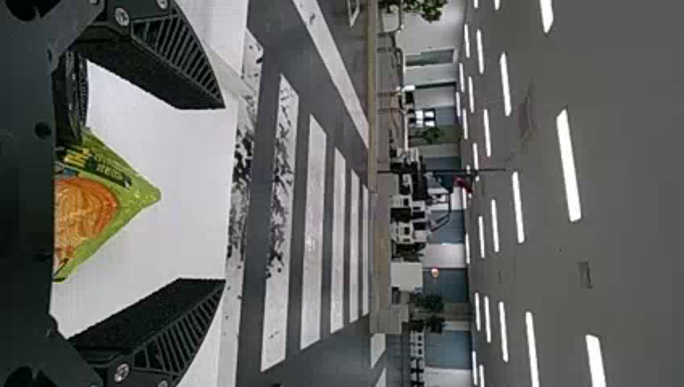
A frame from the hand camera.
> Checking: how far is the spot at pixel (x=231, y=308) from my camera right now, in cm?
204.1cm.
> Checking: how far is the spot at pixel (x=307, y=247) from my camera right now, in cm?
331.1cm.
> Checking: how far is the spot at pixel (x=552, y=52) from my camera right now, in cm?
438.9cm.
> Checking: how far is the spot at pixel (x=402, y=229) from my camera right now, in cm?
921.4cm.
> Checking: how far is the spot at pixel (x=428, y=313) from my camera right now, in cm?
1390.6cm.
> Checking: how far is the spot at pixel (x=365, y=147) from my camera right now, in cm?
658.2cm.
